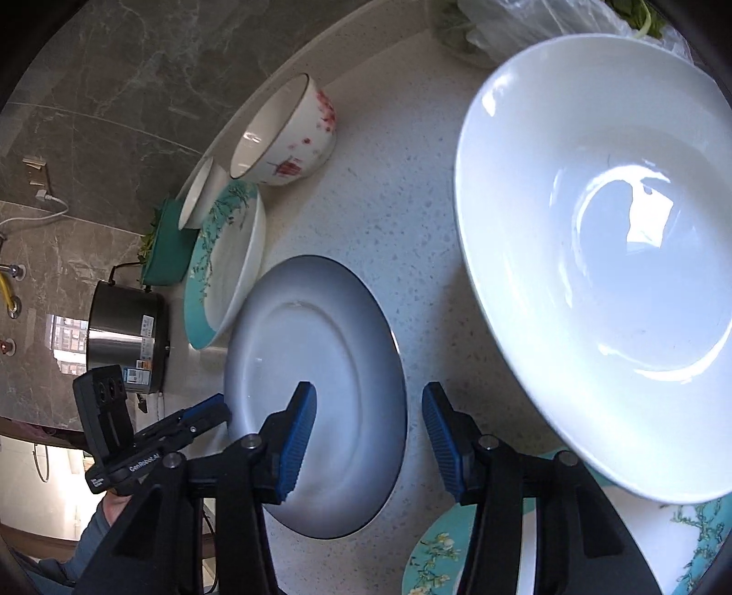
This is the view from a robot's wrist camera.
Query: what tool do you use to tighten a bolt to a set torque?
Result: A torque wrench
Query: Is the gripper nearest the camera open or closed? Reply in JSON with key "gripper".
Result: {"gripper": "open"}
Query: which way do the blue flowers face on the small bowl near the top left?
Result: The flowers on that small bowl are red and pink, not blue.
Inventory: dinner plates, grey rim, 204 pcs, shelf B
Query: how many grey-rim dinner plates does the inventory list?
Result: The inventory lists 204 pcs of grey-rim dinner plates.
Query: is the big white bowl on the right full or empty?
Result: The big white bowl is empty.
Query: the depth at the steel pot seen at (125, 333)? Write numbers in words.
Result: Three hundred ninety-eight millimetres.
Query: how far away is the red-flowered bowl seen at (287, 133) from the camera in this shot
Write numbers in words.
Result: One hundred sixty-six millimetres.
